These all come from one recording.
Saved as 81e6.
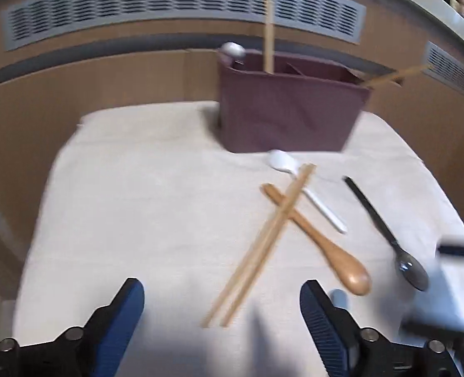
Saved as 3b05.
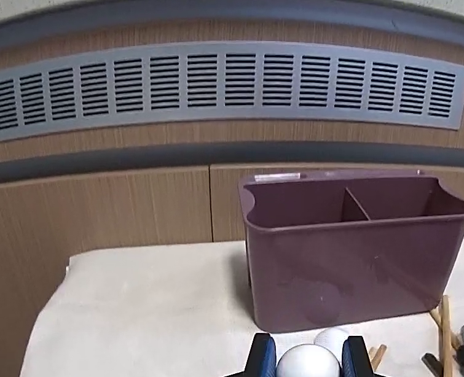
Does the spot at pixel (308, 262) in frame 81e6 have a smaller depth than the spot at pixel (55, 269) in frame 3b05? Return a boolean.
True
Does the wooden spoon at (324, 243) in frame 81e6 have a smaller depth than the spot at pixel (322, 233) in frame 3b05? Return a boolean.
True
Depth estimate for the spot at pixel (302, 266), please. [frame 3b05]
Approx. 269 mm
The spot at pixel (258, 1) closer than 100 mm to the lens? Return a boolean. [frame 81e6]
False
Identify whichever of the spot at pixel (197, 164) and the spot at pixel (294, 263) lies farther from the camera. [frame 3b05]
The spot at pixel (197, 164)
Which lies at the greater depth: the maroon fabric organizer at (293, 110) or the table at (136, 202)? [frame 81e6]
The maroon fabric organizer
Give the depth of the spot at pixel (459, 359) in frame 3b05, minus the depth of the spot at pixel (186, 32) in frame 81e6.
-83 mm
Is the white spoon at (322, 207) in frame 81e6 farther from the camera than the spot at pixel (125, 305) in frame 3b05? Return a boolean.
False
